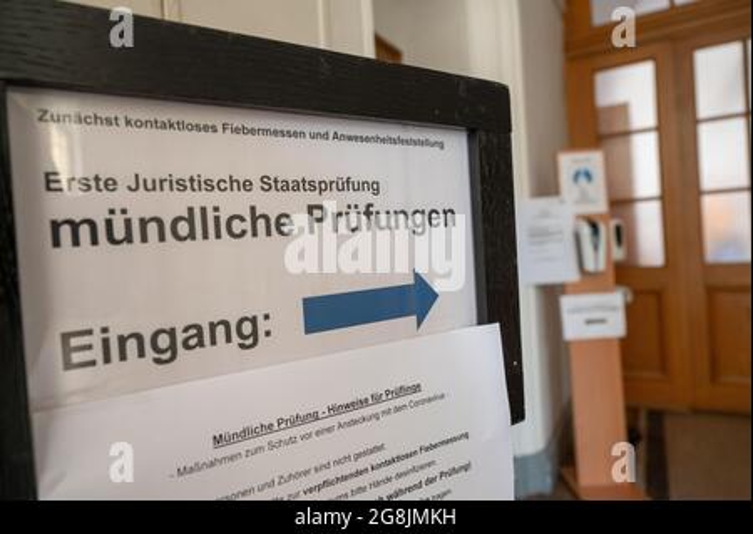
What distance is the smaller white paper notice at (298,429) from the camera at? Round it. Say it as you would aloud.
twenty-eight centimetres
